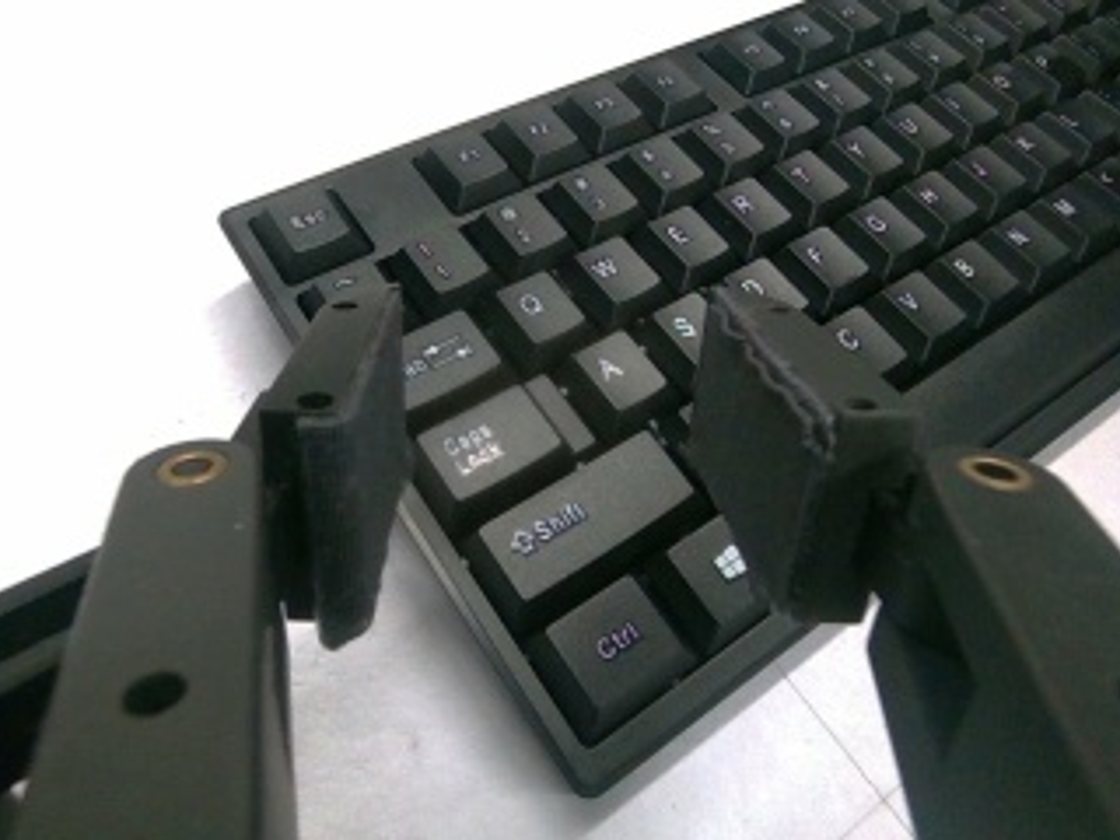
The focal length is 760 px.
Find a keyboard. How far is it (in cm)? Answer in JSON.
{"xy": [918, 166], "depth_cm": 18.0}
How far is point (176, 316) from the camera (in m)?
0.16
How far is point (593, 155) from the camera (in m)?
0.17
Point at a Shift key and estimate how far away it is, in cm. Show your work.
Pixel: (558, 544)
Opposite edges: (489, 591), (677, 470)
Size in pixels = sqrt((677 - 489)^2 + (591 - 470)^2) = 224 px
Physical size ≈ 3.8 cm
Distance from the camera = focal length * physical size / size in pixels = 760 * 3.8 / 224 = 12.9 cm
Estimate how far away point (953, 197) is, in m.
0.17
